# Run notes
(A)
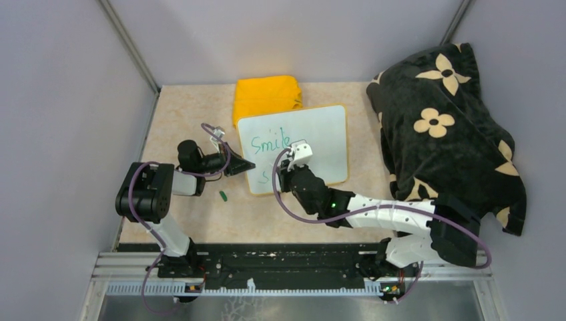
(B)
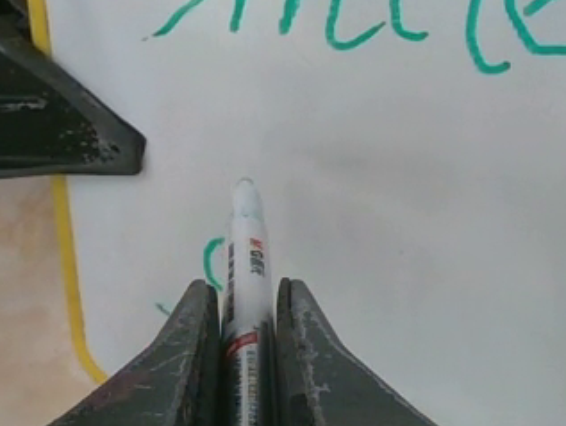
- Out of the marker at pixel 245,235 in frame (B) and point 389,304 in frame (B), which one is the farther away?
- Point 389,304 in frame (B) is the more distant one.
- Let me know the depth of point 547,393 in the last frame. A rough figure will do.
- The camera is 0.25 metres from point 547,393 in the last frame.
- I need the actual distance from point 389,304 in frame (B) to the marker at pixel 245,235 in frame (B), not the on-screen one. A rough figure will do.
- Somewhere around 0.10 metres.
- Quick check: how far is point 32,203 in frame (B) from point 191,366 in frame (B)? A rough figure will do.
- Around 0.31 metres.
